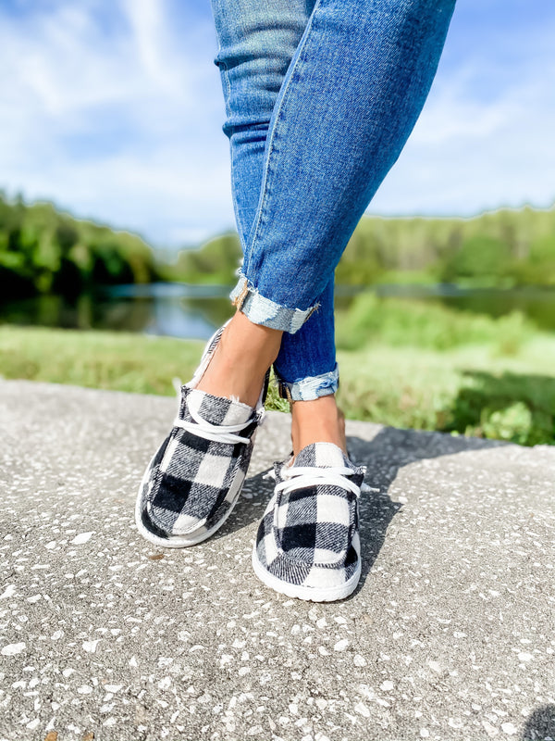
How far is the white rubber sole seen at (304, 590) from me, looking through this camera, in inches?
It's about 25.4 inches away.

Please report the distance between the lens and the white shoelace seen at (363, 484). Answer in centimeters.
That's 76.3 centimeters.

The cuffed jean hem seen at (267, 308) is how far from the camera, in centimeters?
Its depth is about 68.3 centimeters.

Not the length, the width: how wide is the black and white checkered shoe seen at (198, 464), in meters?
Approximately 0.090 meters.

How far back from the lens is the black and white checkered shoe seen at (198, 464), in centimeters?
Roughly 73.7 centimeters.

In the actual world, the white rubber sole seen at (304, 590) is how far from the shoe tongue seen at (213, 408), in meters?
About 0.198 meters.

